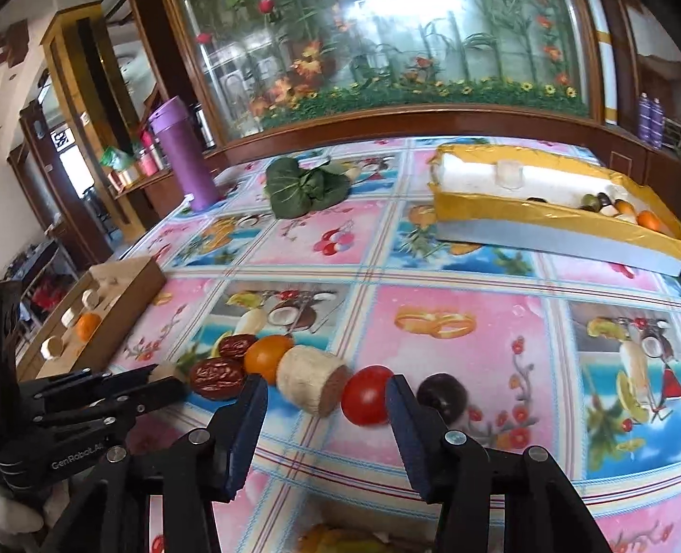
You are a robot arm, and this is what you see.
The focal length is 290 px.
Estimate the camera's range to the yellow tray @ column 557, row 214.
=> The yellow tray @ column 557, row 214 sits about 17.8 cm away.
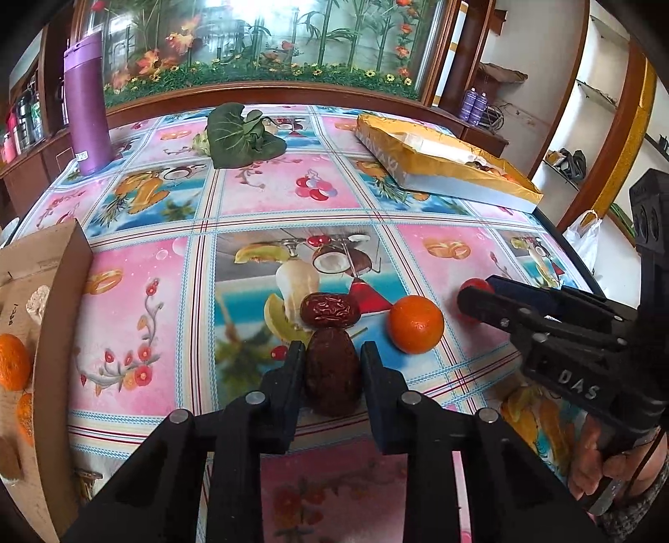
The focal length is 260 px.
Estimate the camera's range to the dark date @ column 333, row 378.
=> The dark date @ column 333, row 378 sits about 10.3 cm away.
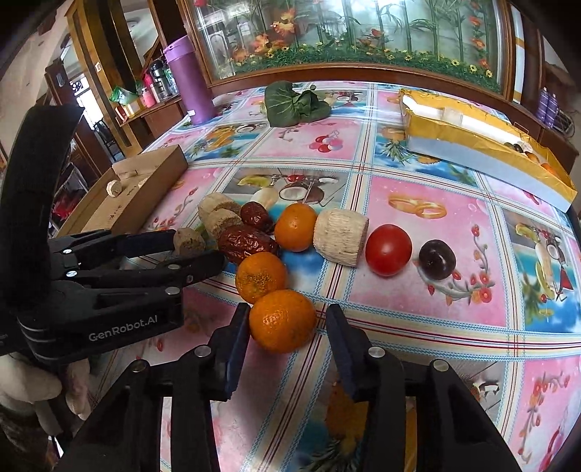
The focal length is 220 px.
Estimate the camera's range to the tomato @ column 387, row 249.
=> The tomato @ column 387, row 249 sits about 12.0 cm away.
